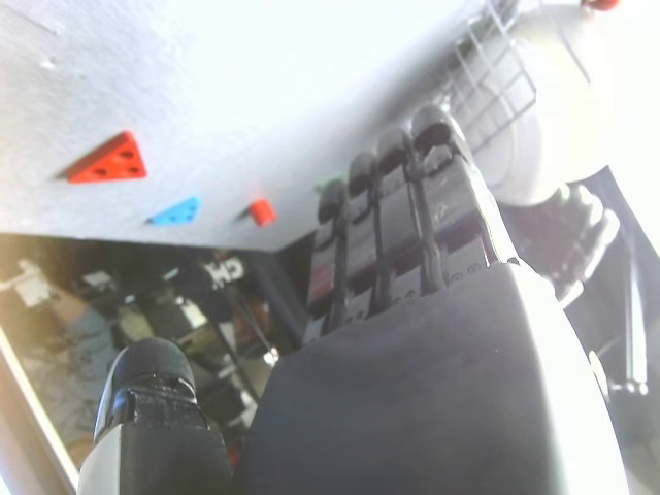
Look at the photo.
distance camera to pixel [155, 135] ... 23 cm
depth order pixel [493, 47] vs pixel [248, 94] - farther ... Pixel [493, 47]
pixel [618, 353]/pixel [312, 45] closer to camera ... Pixel [312, 45]
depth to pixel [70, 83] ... 16 cm
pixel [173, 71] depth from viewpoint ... 19 cm
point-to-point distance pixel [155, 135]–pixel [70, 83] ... 7 cm
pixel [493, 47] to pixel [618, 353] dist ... 52 cm
